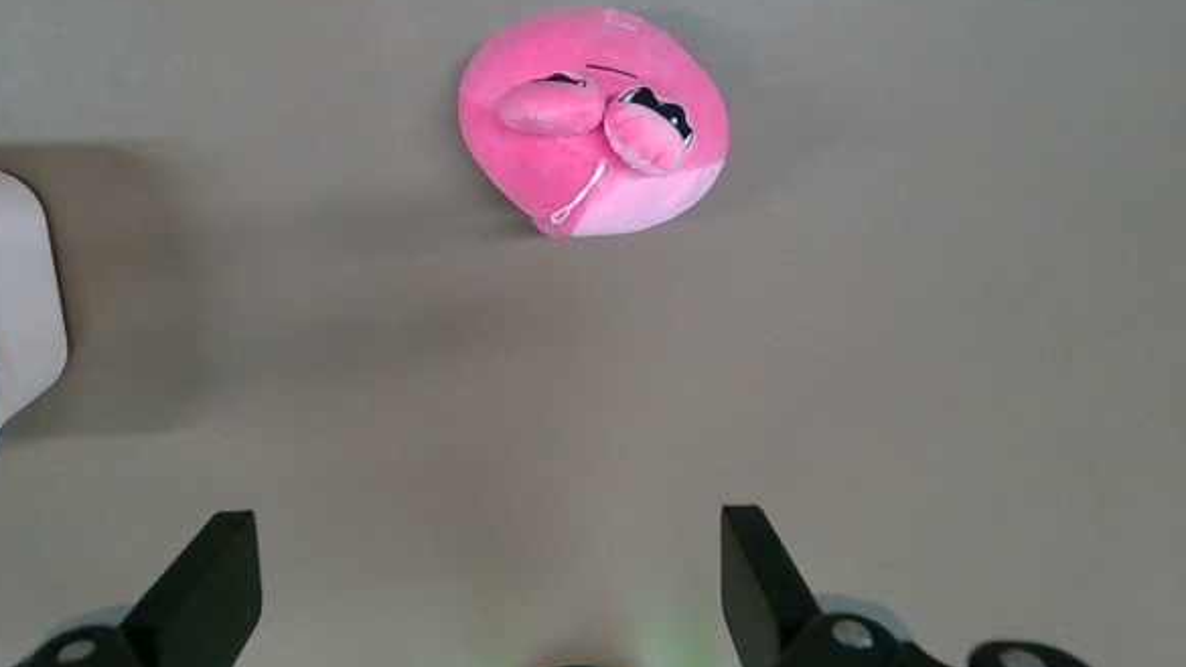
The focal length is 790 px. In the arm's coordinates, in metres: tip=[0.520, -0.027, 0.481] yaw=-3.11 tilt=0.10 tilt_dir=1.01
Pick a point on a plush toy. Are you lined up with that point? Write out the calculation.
Plush toy: pixel (593, 149)
Going straight down, the gripper lands at: (549, 219)
Offset right in the picture ~ 0.029 m
Offset up in the picture ~ 0.049 m
Picture right, in the arm's axes = (cos(yaw), sin(yaw)) = (cos(-3.11), sin(-3.11)) = (-1.000, -0.032)
Picture up, in the arm's axes = (-sin(yaw), cos(yaw)) = (0.032, -1.000)
Move = offset right * picture right + offset up * picture up = 0.029 * (-1.000, -0.032) + 0.049 * (0.032, -1.000) = (-0.027, -0.050) m
Goal = tip + move = (0.520, -0.027) + (-0.027, -0.050) = (0.493, -0.077) m
Length of the move = sqrt((-0.027)**2 + (-0.050)**2) = 0.057 m
Lined up (within 0.02 m)? 0.057 >= 0.02, so no
